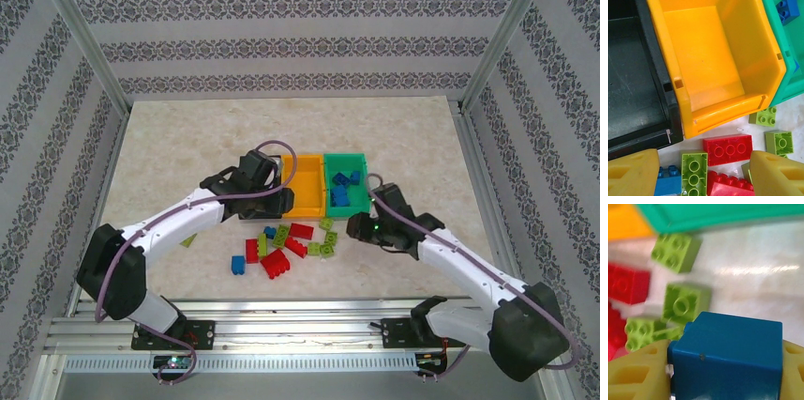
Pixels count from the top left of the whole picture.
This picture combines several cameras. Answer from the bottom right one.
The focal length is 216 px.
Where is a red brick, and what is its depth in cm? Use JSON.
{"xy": [616, 281], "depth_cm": 20.2}
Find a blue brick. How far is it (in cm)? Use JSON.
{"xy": [727, 357], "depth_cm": 6.7}
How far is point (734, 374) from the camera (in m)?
0.068
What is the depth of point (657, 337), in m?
0.187
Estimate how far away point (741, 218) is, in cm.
13.7
